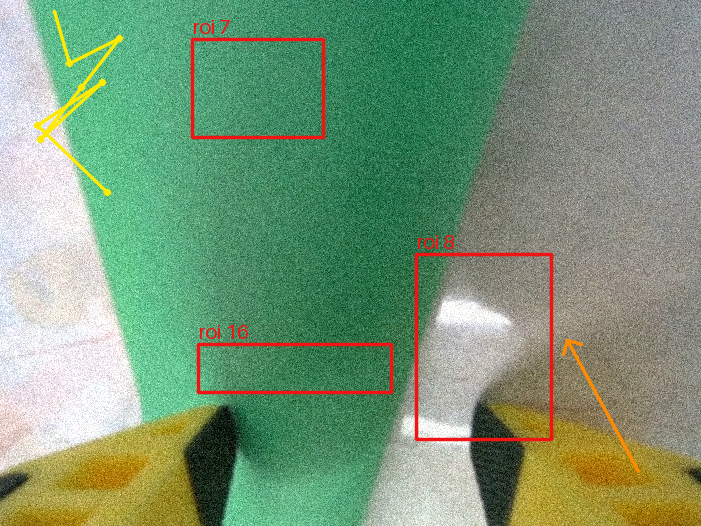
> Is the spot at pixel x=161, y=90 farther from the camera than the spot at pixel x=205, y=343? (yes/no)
no
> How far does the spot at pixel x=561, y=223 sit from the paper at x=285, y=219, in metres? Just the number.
0.048
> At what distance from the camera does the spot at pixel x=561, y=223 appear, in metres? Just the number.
0.067
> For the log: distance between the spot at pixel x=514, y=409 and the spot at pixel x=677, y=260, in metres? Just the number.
0.039
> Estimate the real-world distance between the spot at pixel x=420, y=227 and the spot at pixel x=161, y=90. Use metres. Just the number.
0.055
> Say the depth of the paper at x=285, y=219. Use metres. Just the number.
0.083
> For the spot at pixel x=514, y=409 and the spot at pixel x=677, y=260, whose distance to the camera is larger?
spot at pixel x=514, y=409
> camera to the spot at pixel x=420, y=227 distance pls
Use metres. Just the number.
0.075
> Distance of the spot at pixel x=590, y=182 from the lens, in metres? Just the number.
0.063
